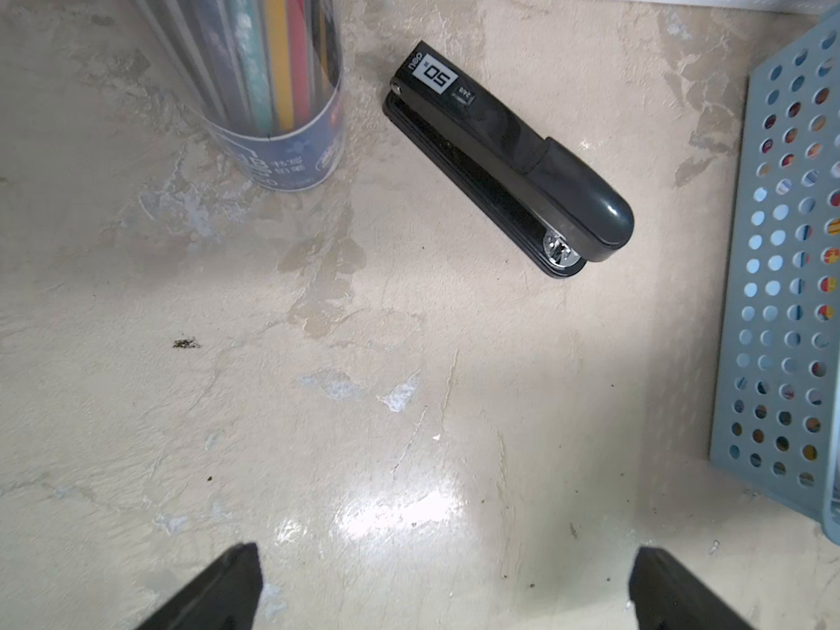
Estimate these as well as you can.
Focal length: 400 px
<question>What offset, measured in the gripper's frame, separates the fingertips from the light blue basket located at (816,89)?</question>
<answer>right 21.6 cm, up 10.8 cm, forward 20.9 cm</answer>
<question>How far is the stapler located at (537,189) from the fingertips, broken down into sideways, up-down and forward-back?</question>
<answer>right 4.3 cm, up 6.3 cm, forward 15.0 cm</answer>
